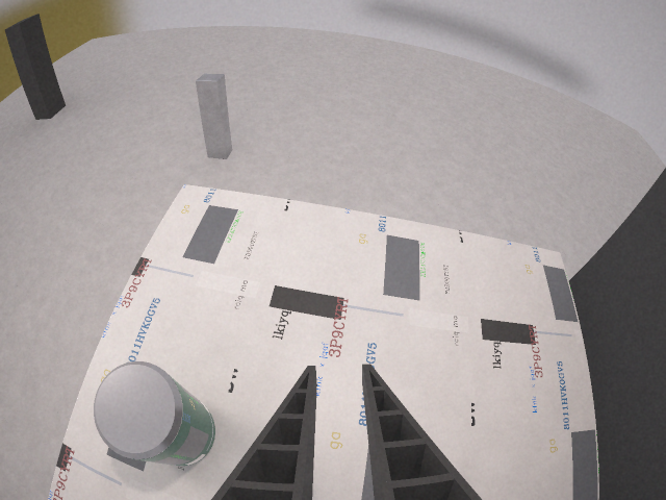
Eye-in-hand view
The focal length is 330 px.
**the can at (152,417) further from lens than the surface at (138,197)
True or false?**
false

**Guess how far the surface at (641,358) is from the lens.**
around 1.0 feet

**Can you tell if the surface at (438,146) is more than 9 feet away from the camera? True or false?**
false

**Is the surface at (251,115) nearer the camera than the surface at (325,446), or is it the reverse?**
the surface at (325,446)

